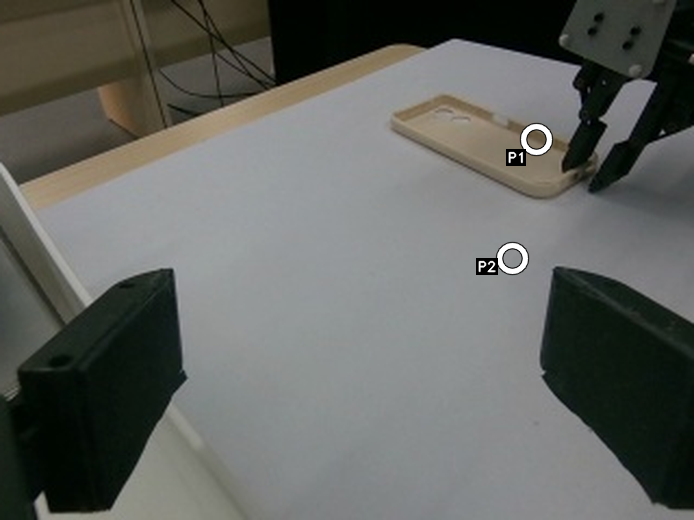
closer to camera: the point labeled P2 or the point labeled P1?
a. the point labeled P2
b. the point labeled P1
a. the point labeled P2
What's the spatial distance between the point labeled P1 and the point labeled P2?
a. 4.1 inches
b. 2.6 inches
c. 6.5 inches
c. 6.5 inches
